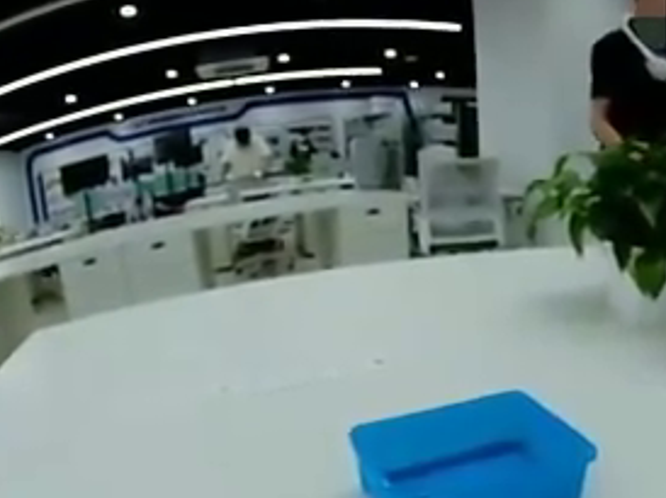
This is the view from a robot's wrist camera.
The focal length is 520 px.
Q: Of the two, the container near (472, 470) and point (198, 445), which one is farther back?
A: point (198, 445)
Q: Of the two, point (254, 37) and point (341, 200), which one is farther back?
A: point (254, 37)
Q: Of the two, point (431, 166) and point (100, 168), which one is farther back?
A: point (100, 168)
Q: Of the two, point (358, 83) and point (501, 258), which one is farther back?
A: point (358, 83)
